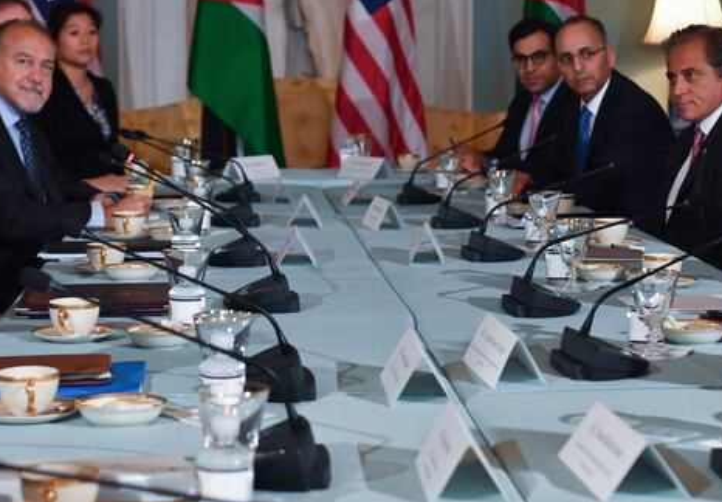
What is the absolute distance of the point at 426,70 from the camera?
7.87 meters

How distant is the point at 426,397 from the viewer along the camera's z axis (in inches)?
86.4

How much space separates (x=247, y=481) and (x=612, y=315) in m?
1.45

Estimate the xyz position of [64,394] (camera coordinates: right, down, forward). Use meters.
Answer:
(-0.43, 0.21, 2.21)

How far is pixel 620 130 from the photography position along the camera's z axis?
555 cm

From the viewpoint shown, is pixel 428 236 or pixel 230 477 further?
pixel 428 236

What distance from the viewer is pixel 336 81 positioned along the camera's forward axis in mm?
7817

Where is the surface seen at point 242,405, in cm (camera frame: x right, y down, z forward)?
(-13, 17, 167)

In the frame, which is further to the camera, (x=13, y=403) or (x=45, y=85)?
(x=45, y=85)

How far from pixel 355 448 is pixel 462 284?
4.65 ft

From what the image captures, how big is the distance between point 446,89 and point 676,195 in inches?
130

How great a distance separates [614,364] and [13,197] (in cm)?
247

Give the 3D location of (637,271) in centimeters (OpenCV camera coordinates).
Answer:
(62, 5, 332)

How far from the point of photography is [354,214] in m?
4.74

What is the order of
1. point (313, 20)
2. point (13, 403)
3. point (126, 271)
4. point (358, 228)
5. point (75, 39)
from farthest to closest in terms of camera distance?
point (313, 20), point (75, 39), point (358, 228), point (126, 271), point (13, 403)

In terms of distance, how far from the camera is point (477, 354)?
2.33 m

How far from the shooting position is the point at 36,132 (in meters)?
4.98

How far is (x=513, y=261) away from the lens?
12.0 feet

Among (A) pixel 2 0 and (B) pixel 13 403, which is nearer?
(B) pixel 13 403

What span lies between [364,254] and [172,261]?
0.88 m

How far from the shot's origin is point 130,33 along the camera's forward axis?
7599 mm

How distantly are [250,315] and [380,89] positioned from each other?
529cm

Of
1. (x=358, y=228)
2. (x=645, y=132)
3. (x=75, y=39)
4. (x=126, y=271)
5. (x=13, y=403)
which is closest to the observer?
(x=13, y=403)
